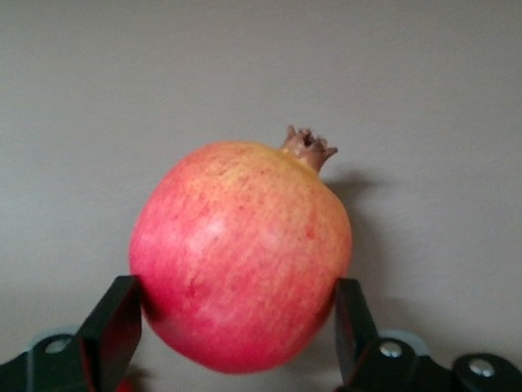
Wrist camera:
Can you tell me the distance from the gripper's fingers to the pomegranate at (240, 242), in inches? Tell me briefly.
1.6 inches.
